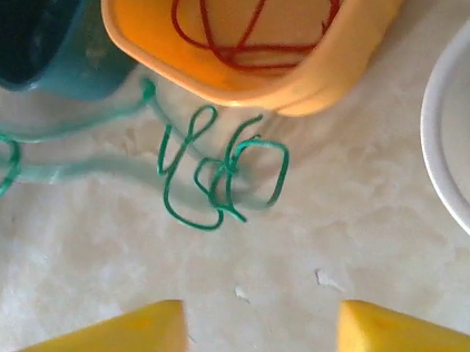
From the jaws, the teal tray at pixel (26, 9) is off to the left as seen in the photo.
the depth move for the orange tray at pixel (271, 86) to reach the teal tray at pixel (26, 9), relative to the camera, is farther
The way the orange tray at pixel (271, 86) must go, vertically in the frame, to land at the teal tray at pixel (26, 9) is up.
To reach the teal tray at pixel (26, 9), the orange tray at pixel (271, 86) would have to move horizontally in the image, toward the left.
